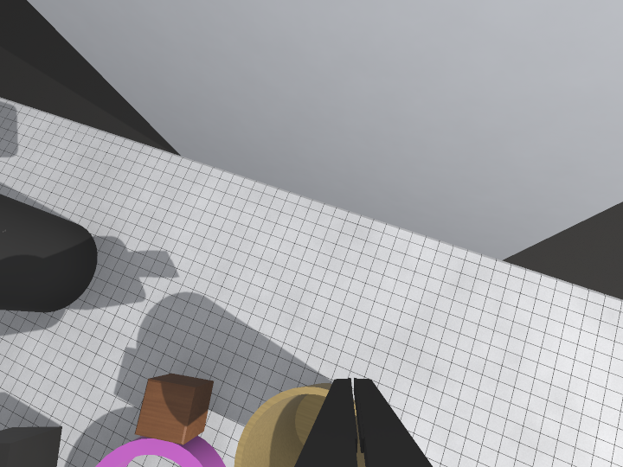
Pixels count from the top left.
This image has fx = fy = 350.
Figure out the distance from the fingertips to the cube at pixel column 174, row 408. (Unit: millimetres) Distance is 144 millimetres.
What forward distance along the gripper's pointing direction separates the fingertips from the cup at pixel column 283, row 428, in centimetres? Around 5.5 centimetres forward.
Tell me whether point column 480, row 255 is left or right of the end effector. For point column 480, row 255, it's right.
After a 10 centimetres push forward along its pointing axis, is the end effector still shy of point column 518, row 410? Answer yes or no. No.
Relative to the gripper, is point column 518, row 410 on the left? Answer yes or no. No.
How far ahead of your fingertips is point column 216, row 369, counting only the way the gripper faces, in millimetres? I'd say 100 millimetres.
